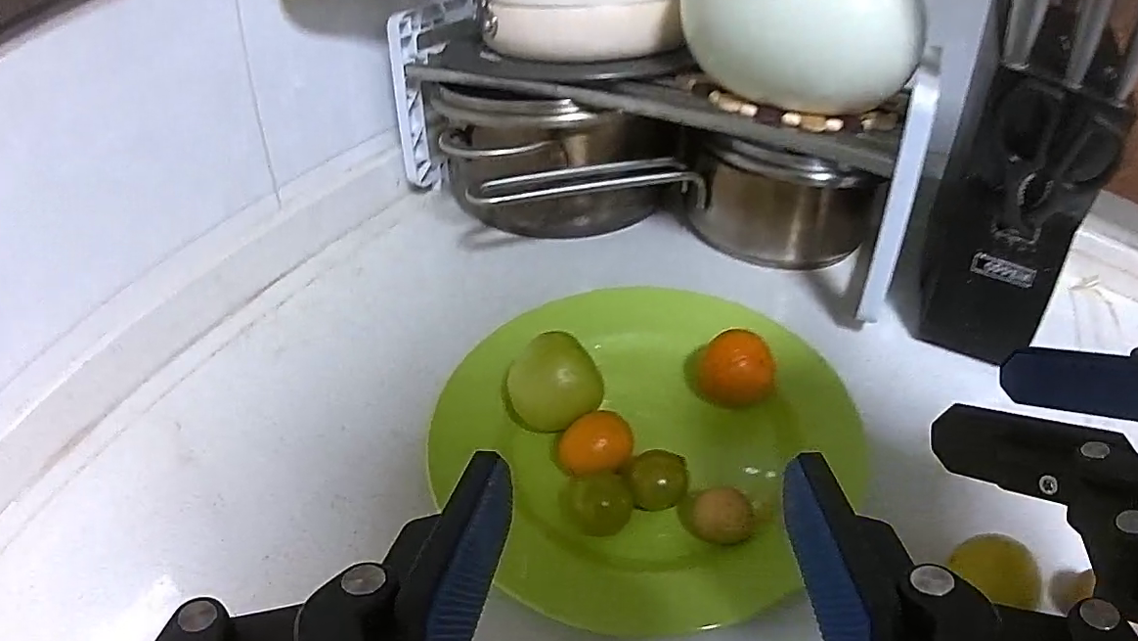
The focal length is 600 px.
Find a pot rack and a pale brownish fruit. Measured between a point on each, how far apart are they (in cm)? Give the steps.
Pot rack: at (654, 87), depth ≈ 37.3 cm
Pale brownish fruit: at (720, 514), depth ≈ 25.0 cm
Offset in the image plane ≈ 23.5 cm
Depth offset = 37.3 − 25.0 = 12.3 cm
Total distance = √(offset in the image plane² + depth offset²) = √(23.5² + 12.3²) = 26.5 cm
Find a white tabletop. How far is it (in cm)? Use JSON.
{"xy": [164, 430], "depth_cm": 28.5}
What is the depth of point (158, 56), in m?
0.266
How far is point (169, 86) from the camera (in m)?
0.282
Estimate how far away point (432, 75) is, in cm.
41.4
